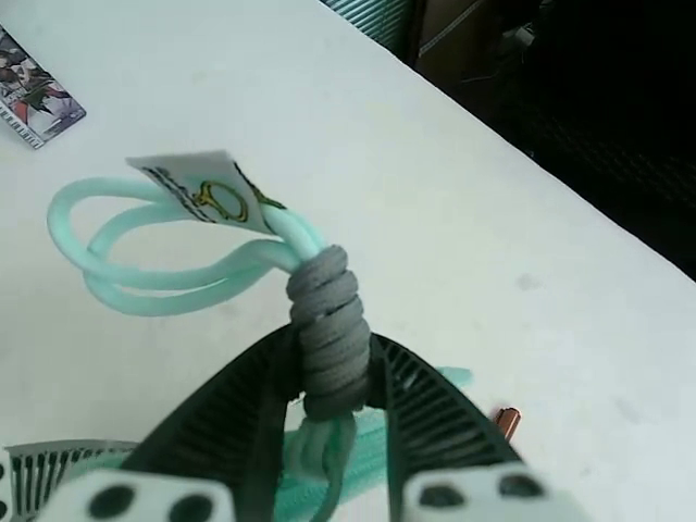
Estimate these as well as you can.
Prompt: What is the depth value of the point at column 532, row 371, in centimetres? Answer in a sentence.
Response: The depth is 35.6 cm.

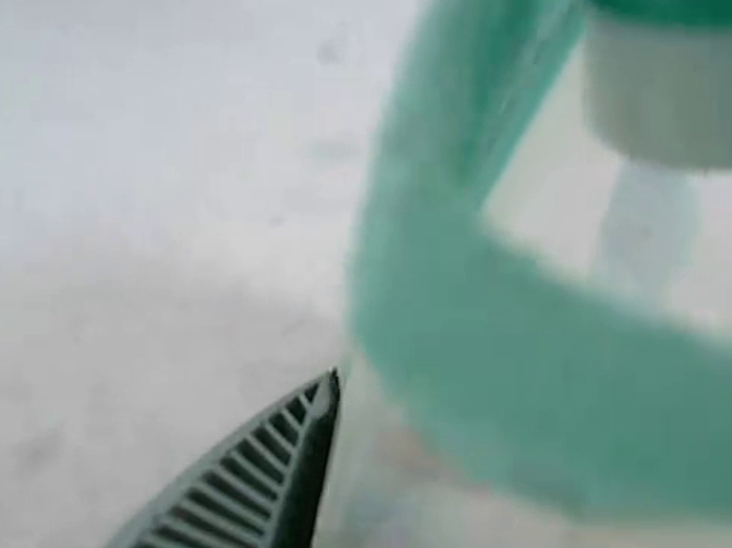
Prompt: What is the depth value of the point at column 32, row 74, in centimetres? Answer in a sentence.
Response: The depth is 33.7 cm.

